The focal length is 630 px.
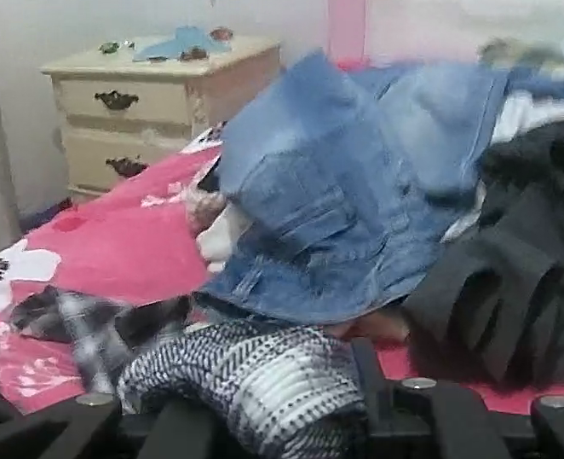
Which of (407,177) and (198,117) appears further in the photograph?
(198,117)

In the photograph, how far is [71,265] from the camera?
0.742 metres

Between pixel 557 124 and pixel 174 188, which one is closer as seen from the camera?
pixel 557 124

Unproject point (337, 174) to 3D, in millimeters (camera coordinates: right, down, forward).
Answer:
(54, -53, 614)

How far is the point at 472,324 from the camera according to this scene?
481 millimetres

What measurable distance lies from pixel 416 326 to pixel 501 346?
0.073 meters

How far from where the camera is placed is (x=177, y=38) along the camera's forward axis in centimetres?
159.7

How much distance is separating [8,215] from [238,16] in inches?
33.46

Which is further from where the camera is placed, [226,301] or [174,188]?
[174,188]

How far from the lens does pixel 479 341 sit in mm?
483

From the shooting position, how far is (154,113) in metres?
1.534

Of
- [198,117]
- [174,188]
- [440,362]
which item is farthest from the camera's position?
[198,117]

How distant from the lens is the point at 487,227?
1.771 feet

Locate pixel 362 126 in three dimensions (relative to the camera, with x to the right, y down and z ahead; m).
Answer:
(0.079, -0.102, 0.625)

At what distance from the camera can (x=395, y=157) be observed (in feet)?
1.981

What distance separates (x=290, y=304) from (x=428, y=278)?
14.5 cm

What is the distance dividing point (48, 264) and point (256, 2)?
1132 mm

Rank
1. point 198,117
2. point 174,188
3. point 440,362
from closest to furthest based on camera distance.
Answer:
1. point 440,362
2. point 174,188
3. point 198,117

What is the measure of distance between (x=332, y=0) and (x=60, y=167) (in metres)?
1.007

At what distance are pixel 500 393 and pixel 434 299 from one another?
0.315 ft

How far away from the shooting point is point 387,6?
55.23 inches

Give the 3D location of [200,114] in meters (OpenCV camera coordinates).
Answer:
(-0.193, -0.269, 1.482)

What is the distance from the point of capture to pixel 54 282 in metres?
0.704
